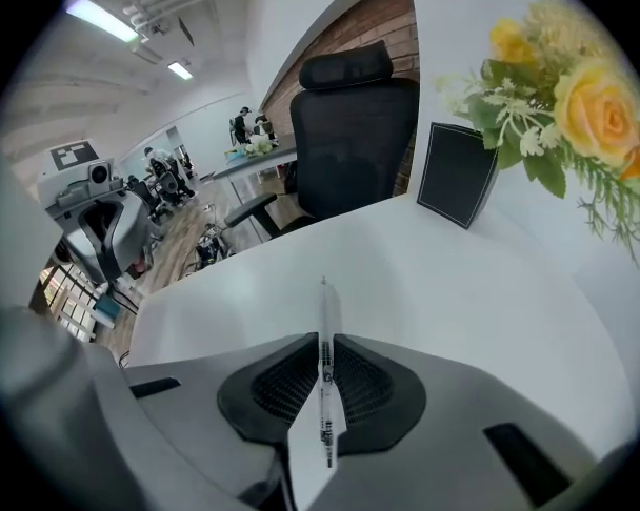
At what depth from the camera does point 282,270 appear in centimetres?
17.4

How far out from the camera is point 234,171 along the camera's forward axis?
0.735 m

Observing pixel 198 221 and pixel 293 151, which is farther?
pixel 198 221

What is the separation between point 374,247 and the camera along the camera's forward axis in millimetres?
179

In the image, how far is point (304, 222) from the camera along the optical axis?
823mm

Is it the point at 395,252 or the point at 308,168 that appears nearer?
the point at 395,252

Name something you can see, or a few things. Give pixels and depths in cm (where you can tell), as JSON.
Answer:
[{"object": "thin white pen", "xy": [322, 338]}, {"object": "holder", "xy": [458, 176], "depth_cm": 14.2}]

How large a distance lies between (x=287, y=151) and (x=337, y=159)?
0.390 m

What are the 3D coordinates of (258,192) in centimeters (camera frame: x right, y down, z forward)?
(-94.2, -95.5, 225.5)

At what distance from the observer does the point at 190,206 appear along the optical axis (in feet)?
8.705

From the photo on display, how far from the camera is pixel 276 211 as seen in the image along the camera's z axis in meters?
1.807

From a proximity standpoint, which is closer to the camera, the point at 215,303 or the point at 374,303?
the point at 374,303

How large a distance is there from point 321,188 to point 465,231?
594mm

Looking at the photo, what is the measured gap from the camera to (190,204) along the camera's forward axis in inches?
107.36

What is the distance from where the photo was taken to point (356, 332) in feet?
0.392

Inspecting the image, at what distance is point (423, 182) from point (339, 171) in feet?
1.479

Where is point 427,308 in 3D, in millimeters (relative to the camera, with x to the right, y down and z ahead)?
(97, 48, 122)

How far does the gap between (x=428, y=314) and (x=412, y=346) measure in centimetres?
3.3
